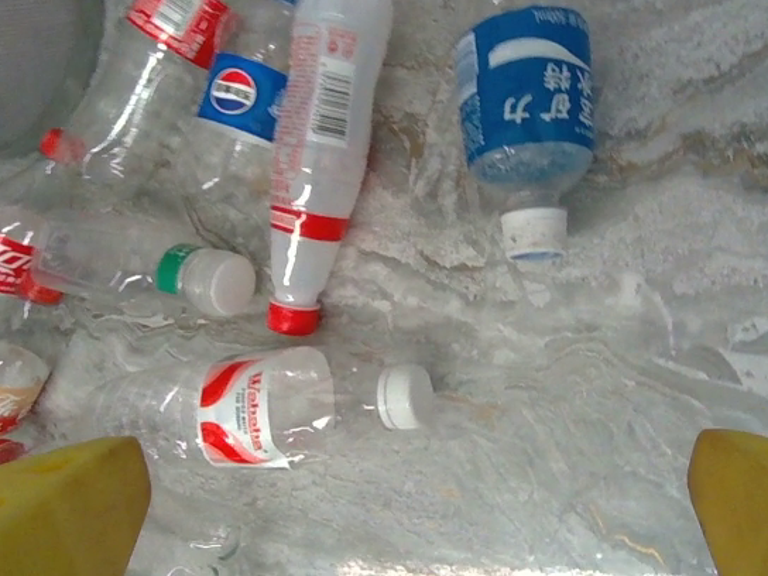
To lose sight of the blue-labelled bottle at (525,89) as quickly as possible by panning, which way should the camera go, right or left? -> left
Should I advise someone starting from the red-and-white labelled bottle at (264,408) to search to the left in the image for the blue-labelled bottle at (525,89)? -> no
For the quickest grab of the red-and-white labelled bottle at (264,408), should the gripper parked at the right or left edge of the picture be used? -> left
